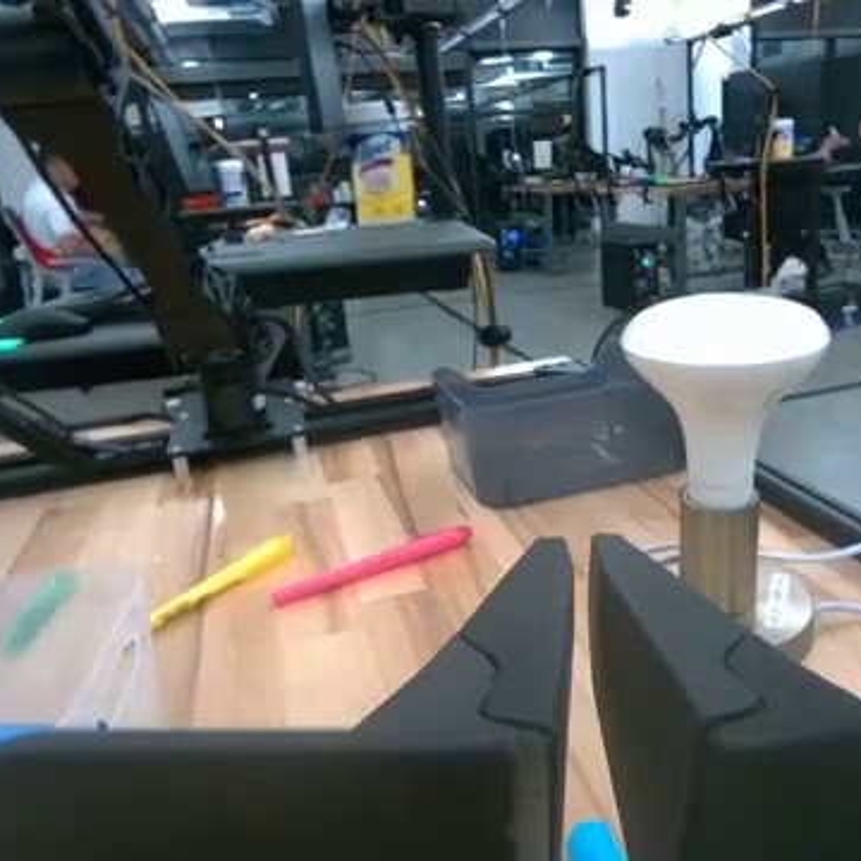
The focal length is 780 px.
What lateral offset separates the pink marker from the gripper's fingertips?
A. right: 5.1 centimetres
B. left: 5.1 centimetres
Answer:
B.
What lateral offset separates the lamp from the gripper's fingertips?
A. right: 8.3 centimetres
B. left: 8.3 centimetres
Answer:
A.
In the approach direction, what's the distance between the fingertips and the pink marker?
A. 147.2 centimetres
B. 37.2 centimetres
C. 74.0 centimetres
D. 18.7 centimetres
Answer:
B.
